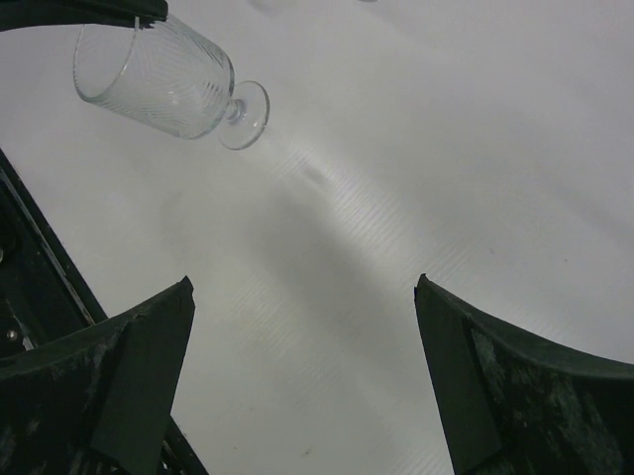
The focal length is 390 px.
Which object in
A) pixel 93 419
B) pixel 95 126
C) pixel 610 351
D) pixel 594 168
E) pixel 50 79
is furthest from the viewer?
pixel 50 79

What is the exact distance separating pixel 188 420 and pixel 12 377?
0.341 m

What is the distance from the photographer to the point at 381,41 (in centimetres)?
39.4

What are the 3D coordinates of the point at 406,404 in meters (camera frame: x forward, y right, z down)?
(0.319, 0.072, 0.136)

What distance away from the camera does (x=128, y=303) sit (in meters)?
0.407

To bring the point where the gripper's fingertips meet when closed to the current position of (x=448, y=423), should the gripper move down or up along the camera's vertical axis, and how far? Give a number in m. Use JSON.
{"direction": "down", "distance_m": 0.034}

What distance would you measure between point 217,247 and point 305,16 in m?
0.270

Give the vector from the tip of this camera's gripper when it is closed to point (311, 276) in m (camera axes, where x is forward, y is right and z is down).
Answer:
(0.213, -0.002, 0.015)

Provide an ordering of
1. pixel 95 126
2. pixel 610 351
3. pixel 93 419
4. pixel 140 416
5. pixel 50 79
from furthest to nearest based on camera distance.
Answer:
pixel 50 79, pixel 95 126, pixel 610 351, pixel 140 416, pixel 93 419

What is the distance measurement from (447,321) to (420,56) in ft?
1.119

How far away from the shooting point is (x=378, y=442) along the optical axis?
0.319 meters

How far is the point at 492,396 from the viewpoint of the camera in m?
0.084

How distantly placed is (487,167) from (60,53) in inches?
21.70

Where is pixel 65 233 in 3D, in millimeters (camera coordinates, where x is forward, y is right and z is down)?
(447, -295, -8)

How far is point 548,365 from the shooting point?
69mm

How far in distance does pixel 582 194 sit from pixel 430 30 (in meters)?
0.212

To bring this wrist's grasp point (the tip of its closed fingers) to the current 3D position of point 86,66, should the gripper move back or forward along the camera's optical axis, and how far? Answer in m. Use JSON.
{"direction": "forward", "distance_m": 0.079}

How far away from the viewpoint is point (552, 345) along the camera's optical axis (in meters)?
0.085

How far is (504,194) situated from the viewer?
0.334 meters

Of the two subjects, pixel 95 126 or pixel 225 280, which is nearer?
pixel 225 280

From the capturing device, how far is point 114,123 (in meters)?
0.461

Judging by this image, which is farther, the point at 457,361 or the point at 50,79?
the point at 50,79

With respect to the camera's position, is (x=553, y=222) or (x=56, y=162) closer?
(x=553, y=222)

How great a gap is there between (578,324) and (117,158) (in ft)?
1.604

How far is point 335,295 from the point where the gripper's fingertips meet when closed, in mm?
207

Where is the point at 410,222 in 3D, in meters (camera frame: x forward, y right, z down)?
(0.349, 0.081, -0.016)

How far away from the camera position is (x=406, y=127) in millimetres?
368
